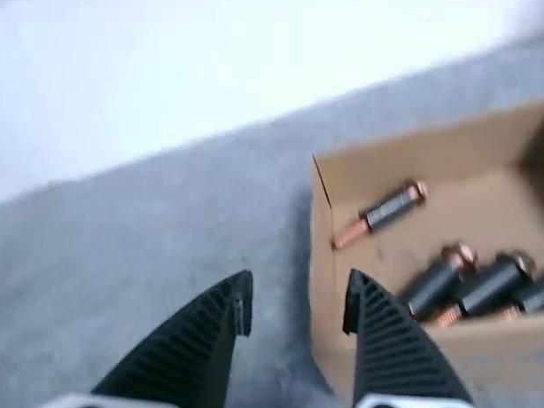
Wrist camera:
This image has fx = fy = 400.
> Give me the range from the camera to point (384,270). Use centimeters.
It's roughly 23.7cm from the lens.
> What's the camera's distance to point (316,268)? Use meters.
Maybe 0.203m.
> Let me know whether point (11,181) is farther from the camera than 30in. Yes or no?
No.
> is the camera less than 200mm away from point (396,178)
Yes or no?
No.
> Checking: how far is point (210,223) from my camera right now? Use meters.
It's 0.336m away.
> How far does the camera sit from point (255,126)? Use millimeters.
Roughly 441mm.
